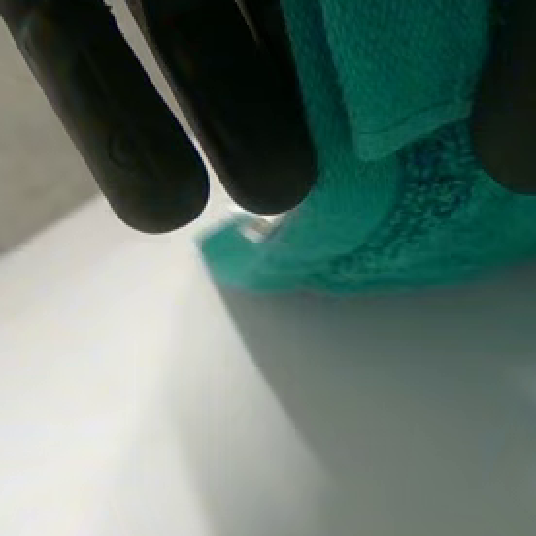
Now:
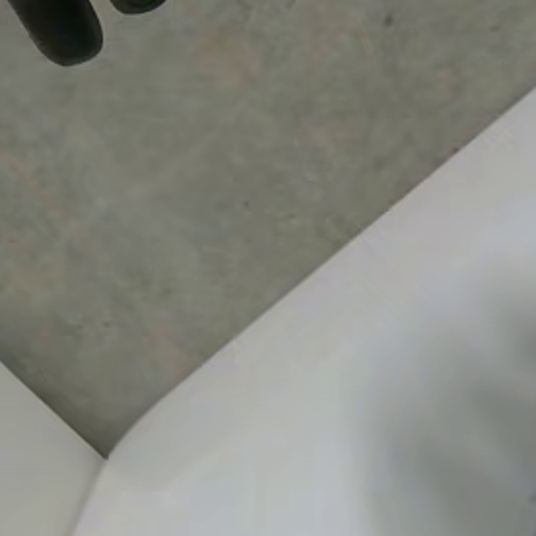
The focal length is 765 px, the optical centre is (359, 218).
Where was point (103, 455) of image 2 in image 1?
out of view
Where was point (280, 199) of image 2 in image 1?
out of view
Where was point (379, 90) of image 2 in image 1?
[40, 130]
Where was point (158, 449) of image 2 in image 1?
out of view
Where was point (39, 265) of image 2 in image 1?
out of view
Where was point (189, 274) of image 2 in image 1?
out of view
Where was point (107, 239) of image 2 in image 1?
out of view
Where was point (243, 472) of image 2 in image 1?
out of view
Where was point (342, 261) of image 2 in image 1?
out of view
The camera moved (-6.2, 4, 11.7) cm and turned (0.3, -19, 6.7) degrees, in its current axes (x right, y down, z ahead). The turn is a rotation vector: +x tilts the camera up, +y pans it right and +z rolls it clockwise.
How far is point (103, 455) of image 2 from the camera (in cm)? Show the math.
Same point in image 1: out of view, so can't triangulate
Estimated depth ~ 55.5 cm
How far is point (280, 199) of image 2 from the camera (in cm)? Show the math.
Same point in image 1: out of view, so can't triangulate
Estimated depth ~ 53.5 cm
